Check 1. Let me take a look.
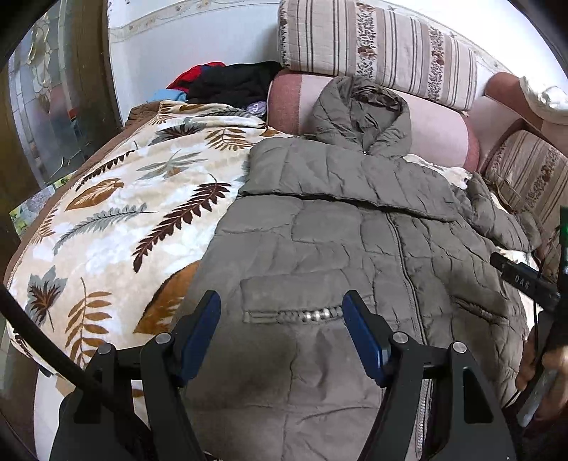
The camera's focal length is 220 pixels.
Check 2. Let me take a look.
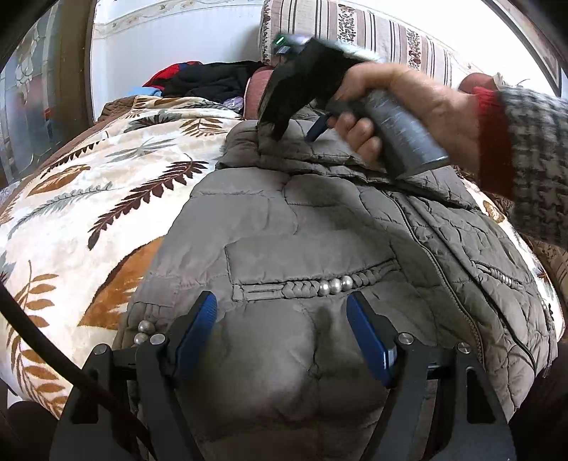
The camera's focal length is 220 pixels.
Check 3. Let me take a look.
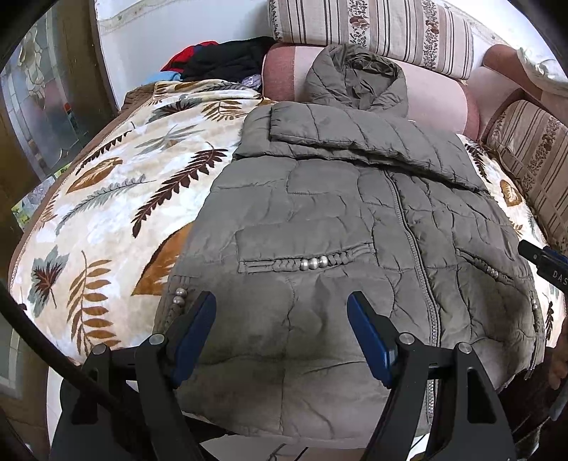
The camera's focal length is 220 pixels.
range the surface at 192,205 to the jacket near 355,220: 222 mm
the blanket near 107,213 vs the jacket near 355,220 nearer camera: the jacket
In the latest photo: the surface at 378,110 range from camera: 433 mm
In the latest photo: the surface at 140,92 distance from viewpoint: 576 mm
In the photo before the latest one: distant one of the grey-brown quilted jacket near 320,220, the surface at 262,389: the grey-brown quilted jacket near 320,220
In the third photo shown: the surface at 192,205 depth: 297 mm
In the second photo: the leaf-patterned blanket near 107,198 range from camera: 226 mm
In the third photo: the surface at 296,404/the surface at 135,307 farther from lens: the surface at 135,307
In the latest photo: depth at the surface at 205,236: 226 mm
